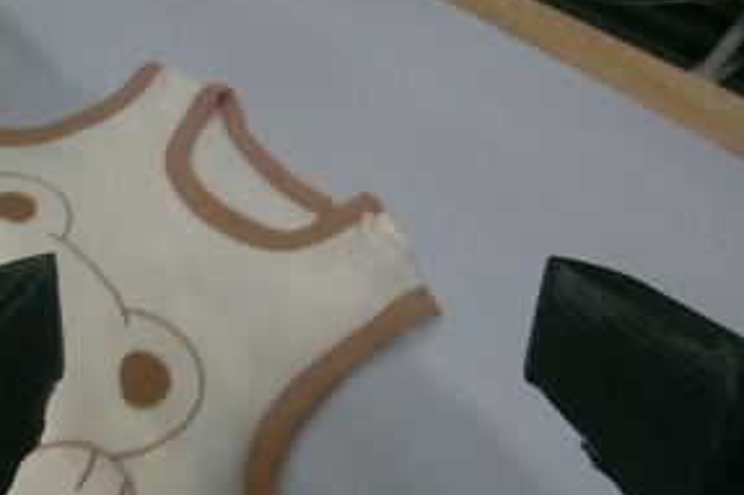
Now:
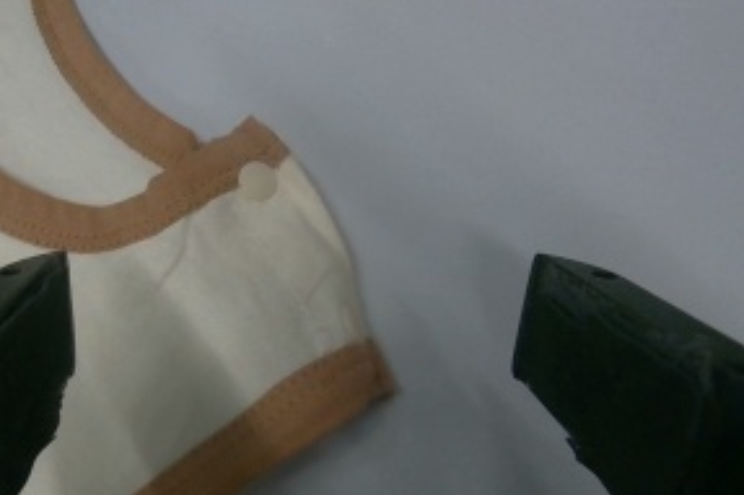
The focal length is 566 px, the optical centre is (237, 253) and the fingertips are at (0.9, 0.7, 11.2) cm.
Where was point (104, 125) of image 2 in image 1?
[282, 193]
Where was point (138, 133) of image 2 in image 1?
[301, 198]
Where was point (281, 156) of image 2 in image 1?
[380, 210]
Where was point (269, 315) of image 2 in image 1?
[383, 276]
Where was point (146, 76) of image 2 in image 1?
[301, 172]
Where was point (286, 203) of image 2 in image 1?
[383, 230]
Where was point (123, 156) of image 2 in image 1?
[296, 208]
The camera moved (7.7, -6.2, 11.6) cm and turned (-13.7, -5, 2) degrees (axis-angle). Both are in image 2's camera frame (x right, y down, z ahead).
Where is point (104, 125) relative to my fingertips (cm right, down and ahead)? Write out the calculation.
In image 1: (282, 193)
Lens distortion: small
With the camera's turn undone = (282, 193) rotated by (13.7, 5, -2) degrees = (332, 46)
Parallax in x = 332 - 104 = 228 px
Pixels from centre = 332 - 237 = 95 px
Depth = (focal length * move right - pixels from centre * move ahead) / parallax = (566 * 7.7 - 95 * 11.6) / 228 = (4358.2 - 1102) / 228 = 3256.2 / 228 = 14.3 cm
Right of the camera = (x - centre x) * depth / focal length = (104 - 237) * 14.3 / 566 = -3.4 cm
Down from the camera = (y - centre y) * depth / focal length = (125 - 253) * 14.3 / 566 = -3.2 cm
Offset = (right, down, depth) - fingertips = (-3.4, -3.2, 14.3) - (0.9, 0.7, 11.2) = (-4.3, -3.9, 3.1) cm
Between the fingers? no
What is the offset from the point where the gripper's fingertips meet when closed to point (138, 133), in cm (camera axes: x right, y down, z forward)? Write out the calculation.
In image 1: (301, 198)
Lens distortion: small
With the camera's turn undone = (301, 198) rotated by (13.7, 5, -2) degrees = (352, 50)
Parallax in x = 352 - 138 = 214 px
Pixels from centre = 352 - 237 = 115 px
Depth = (focal length * move right - pixels from centre * move ahead) / parallax = (566 * 7.7 - 115 * 11.6) / 214 = (4358.2 - 1334) / 214 = 3024.2 / 214 = 14.1 cm
Right of the camera = (x - centre x) * depth / focal length = (138 - 237) * 14.1 / 566 = -2.5 cm
Down from the camera = (y - centre y) * depth / focal length = (133 - 253) * 14.1 / 566 = -3.0 cm
Offset = (right, down, depth) - fingertips = (-2.5, -3.0, 14.1) - (0.9, 0.7, 11.2) = (-3.4, -3.7, 2.9) cm
Between the fingers? no
